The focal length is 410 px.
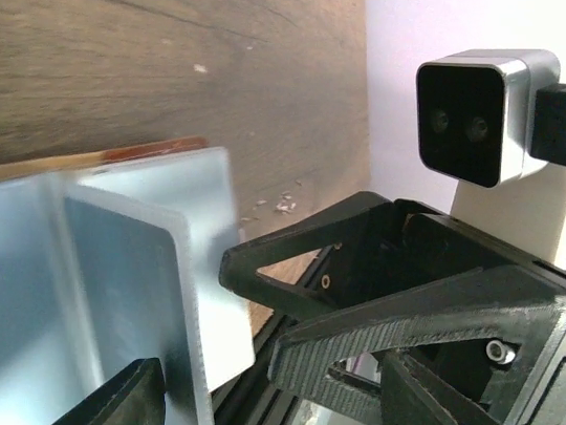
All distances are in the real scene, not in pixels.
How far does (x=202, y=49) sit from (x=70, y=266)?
12.6 cm

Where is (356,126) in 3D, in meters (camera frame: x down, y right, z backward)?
(-0.114, 0.098, -0.555)

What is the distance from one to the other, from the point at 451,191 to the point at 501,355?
598mm

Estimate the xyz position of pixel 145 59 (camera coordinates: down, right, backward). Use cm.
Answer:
(-5.9, -5.3, -15.8)

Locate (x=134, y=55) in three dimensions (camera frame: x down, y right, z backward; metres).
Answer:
(-0.058, -0.055, -0.153)

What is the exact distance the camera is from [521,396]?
0.385 ft

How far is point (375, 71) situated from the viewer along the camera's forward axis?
2.161 feet

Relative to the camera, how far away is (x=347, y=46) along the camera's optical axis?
495 mm

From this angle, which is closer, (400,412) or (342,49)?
(400,412)

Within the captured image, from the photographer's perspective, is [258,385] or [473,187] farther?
[258,385]

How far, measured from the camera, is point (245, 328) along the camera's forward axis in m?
0.186

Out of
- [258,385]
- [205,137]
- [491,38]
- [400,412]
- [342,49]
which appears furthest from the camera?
[491,38]

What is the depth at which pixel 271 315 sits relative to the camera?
0.937 ft

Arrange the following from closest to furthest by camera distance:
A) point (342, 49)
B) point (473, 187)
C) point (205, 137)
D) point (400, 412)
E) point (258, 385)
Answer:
point (400, 412), point (473, 187), point (205, 137), point (258, 385), point (342, 49)

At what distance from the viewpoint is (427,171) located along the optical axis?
675 millimetres

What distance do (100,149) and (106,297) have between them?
54 millimetres

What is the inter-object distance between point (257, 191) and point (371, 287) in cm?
10.2

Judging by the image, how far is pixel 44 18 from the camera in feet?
0.385

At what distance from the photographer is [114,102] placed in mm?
143

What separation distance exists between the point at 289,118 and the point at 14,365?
0.821ft

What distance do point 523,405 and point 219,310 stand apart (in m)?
0.111

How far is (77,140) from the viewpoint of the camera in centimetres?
12.8
